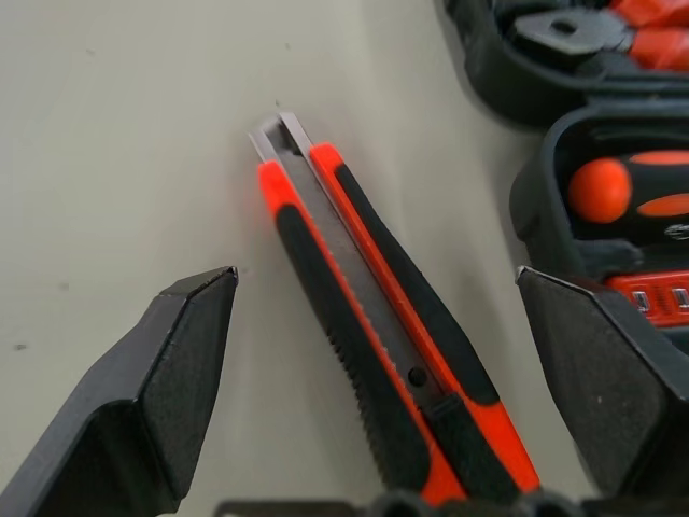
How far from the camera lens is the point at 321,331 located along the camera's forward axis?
0.391ft

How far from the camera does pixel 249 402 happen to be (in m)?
0.107

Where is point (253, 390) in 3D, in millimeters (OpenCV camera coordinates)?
(-23, 33, 108)

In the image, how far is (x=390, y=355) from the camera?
0.105 metres

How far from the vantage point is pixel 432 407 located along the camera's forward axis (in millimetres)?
99

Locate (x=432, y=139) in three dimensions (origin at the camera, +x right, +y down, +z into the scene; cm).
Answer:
(3.0, -4.2, 14.8)

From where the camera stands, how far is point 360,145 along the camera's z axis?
0.141 meters

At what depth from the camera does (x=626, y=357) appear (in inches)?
2.58

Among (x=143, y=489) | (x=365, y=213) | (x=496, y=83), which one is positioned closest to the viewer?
(x=143, y=489)

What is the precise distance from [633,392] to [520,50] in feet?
0.425

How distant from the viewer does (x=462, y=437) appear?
9.6 cm

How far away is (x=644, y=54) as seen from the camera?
157 mm

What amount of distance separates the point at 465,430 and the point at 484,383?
0.012 meters

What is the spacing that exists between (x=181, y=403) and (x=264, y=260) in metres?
0.060

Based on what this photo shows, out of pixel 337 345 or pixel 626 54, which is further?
pixel 626 54

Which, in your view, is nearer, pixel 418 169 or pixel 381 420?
pixel 381 420

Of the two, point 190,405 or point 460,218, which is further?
point 460,218

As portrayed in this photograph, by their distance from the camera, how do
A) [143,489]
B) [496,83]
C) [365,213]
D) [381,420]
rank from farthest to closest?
[496,83] > [365,213] > [381,420] > [143,489]

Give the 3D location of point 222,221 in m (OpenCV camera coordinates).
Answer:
(-0.036, -0.011, 0.124)

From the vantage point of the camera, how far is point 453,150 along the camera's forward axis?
5.80 inches

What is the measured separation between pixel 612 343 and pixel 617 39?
5.43 inches

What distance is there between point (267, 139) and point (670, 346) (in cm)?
10.9

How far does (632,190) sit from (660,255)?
23mm
